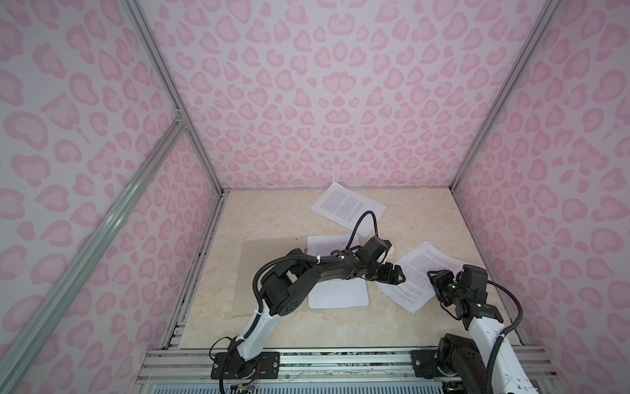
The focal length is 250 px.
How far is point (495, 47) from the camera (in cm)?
79.7
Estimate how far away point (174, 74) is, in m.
0.852
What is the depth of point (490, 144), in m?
1.006
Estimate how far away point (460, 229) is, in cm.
106.9
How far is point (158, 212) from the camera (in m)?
0.841
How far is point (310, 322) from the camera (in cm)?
83.3
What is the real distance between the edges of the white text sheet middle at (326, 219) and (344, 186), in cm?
21.0
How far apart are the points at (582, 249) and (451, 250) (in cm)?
38.5
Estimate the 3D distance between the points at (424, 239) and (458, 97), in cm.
56.8
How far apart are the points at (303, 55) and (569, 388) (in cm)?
127.6
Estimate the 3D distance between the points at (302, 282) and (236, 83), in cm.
75.9
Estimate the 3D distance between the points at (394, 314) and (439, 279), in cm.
20.6
